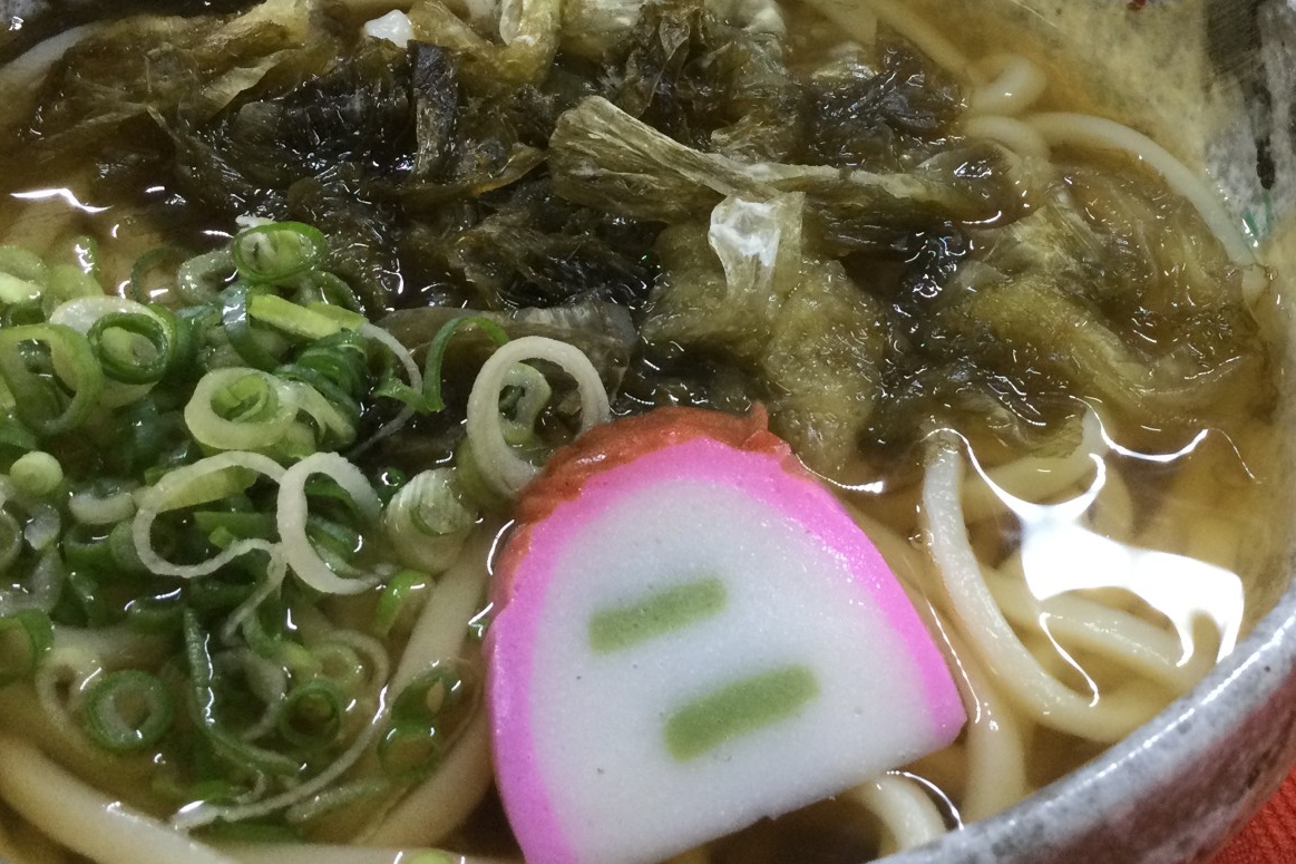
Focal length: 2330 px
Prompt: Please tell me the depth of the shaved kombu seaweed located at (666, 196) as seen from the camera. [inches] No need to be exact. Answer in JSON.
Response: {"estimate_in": 11}

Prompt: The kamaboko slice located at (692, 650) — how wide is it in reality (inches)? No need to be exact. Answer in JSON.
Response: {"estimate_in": 2}

